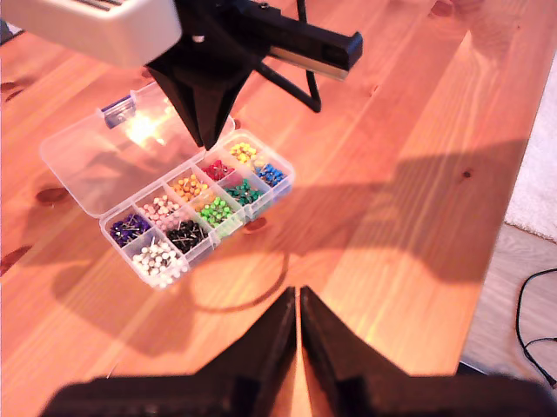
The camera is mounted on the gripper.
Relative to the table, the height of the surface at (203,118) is 0.075 m.
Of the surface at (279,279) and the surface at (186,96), the surface at (186,96) is higher.
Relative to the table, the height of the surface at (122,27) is 0.169 m.
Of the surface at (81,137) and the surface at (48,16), the surface at (81,137) is lower.
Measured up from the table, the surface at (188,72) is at 0.117 m.
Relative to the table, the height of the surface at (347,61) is 0.130 m.
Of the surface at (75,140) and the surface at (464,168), the surface at (464,168) is lower.
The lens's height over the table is 0.235 m.
